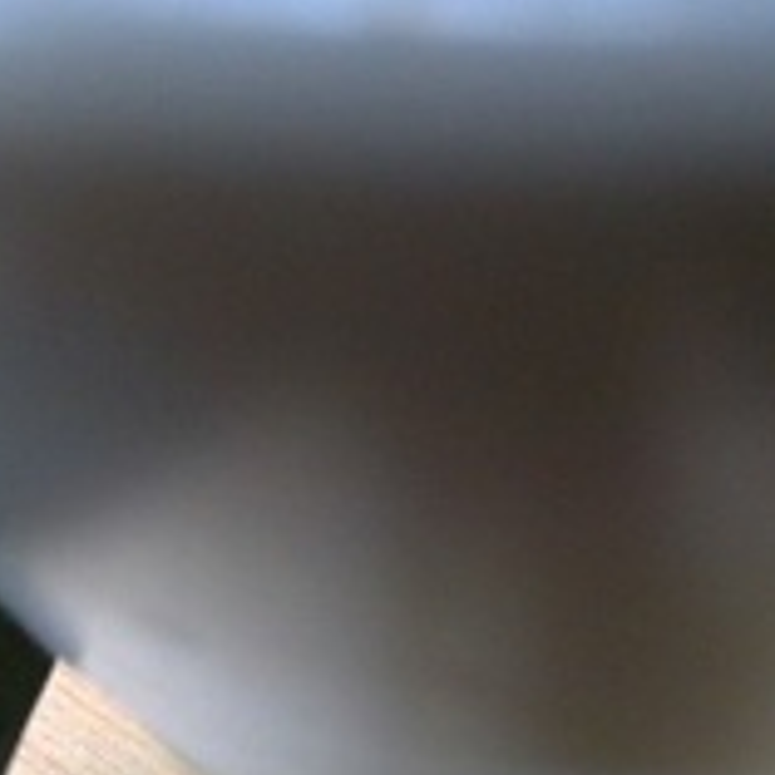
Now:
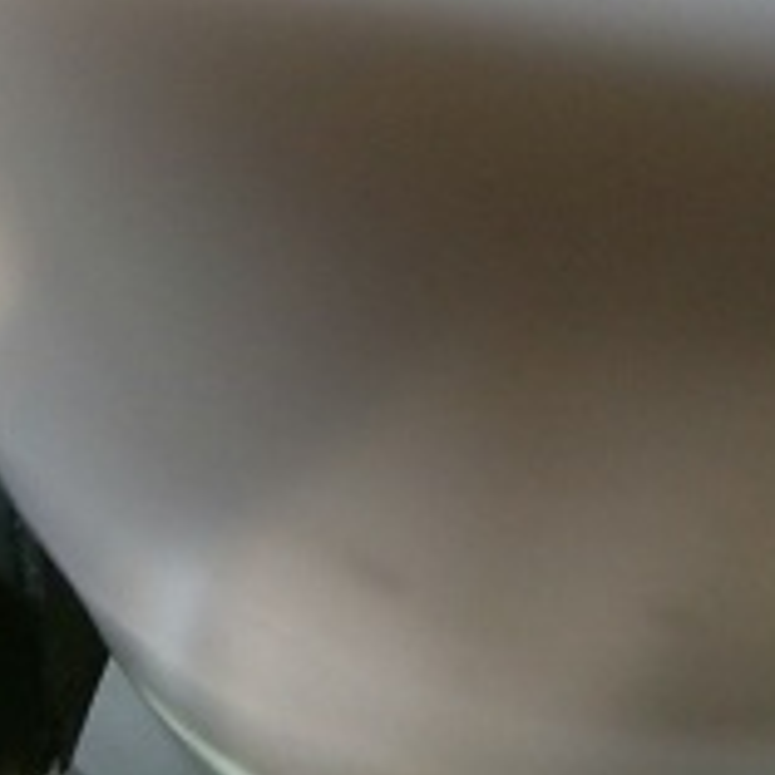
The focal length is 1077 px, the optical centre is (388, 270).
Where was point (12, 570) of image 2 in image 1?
on the gripper
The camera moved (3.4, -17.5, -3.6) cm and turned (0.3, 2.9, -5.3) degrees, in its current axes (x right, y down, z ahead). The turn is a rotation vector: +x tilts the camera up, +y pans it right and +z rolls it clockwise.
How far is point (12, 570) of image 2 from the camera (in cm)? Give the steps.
Same point in image 1: it moves with the camera, so can't triangulate
Depth by eye ≈ 7.2 cm
